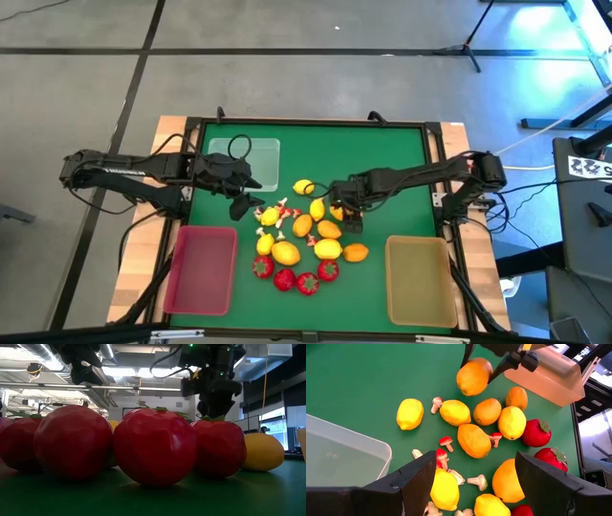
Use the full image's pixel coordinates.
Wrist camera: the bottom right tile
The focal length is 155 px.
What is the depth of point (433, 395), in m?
0.368
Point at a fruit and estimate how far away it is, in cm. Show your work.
Position in the image: (473, 377)
Edge pixels: (461, 390), (490, 362)
Span in the image = sqrt((490 - 461)^2 + (390 - 362)^2) = 40 px
Actual span ≈ 8.7 cm
Depth = focal length * actual span / span in the image = 155 * 8.7 / 40 = 33.7 cm
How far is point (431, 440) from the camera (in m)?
0.315
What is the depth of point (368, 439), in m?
0.219
